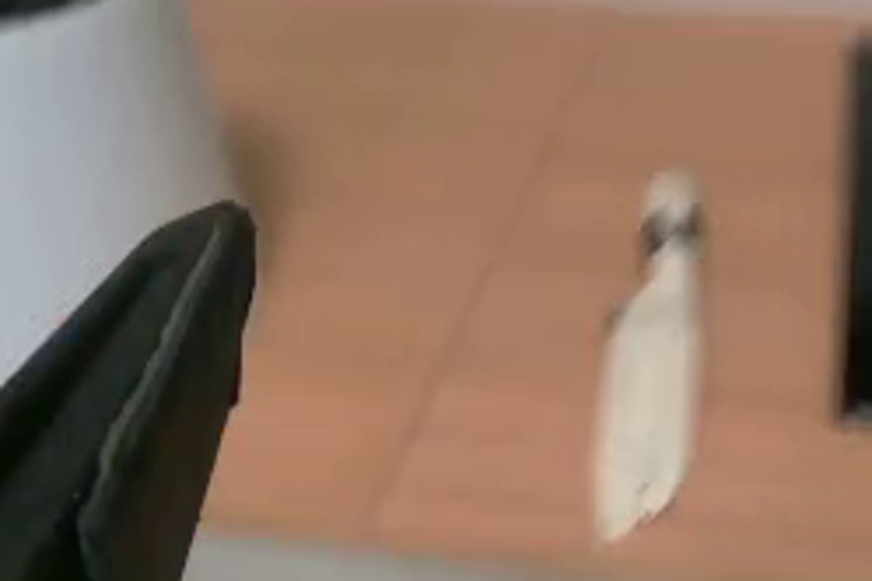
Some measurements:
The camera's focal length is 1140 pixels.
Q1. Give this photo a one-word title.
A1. Tabletop

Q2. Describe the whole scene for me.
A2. A blurry close-up shows a light brown, wood-like surface with a long, off-white object with dark marks lying on it. A black gripper finger reaches in from the lower left, in front of a large pale object. Part of something black is visible at the right edge.

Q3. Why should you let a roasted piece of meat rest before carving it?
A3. Resting helps the meat hold on to its juices, so less runs out when you cut it.

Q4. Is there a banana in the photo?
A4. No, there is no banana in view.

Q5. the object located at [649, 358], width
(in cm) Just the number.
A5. 4.4

